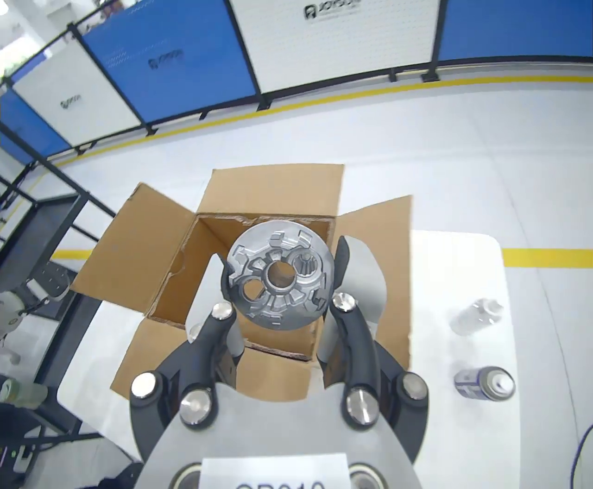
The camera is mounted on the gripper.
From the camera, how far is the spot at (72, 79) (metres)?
~2.05 m.

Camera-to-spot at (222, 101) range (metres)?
~2.20 m.

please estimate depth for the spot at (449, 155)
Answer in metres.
~1.30 m.

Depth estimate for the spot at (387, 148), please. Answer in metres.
~1.46 m.

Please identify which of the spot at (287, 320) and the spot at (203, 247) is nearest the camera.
The spot at (287, 320).

